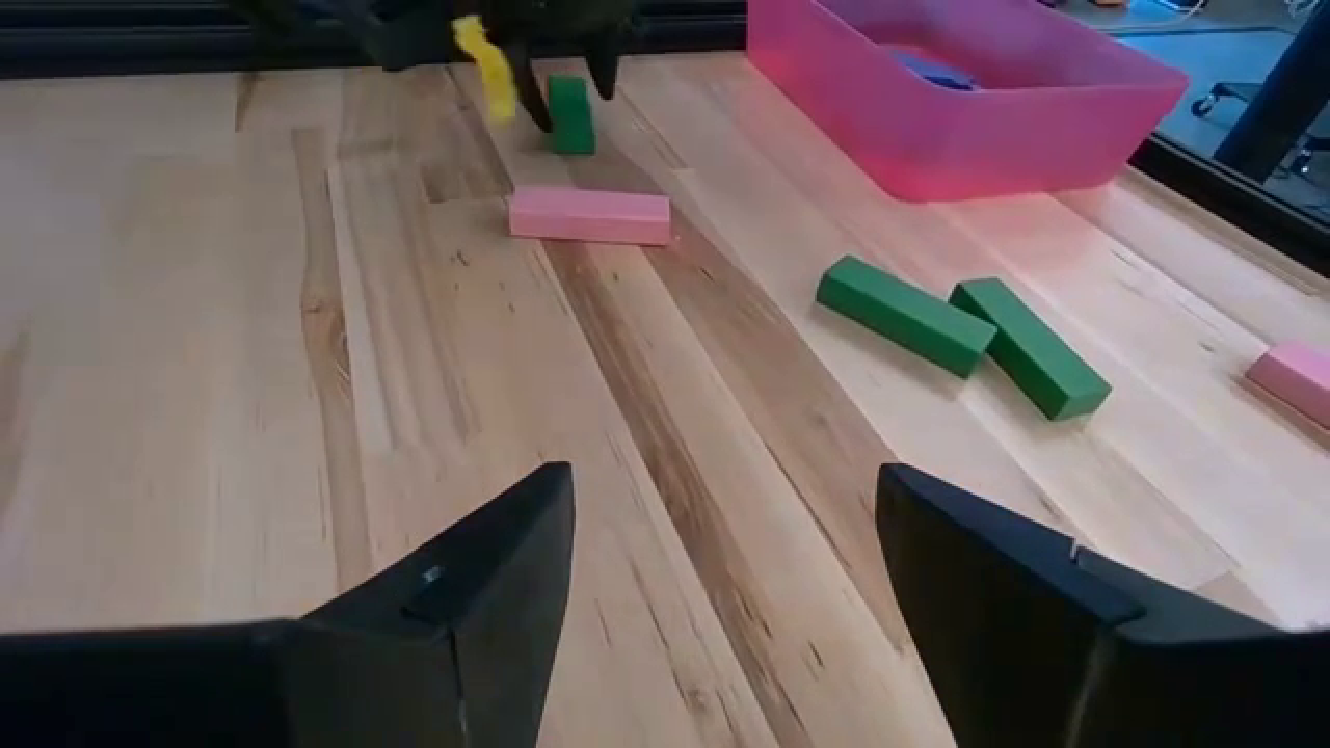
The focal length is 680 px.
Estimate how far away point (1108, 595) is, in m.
0.065
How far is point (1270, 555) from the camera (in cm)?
23.2
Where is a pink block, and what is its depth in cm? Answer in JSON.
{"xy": [551, 210], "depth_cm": 31.4}
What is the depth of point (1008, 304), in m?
0.299
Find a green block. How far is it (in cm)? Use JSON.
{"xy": [948, 335], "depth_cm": 27.7}
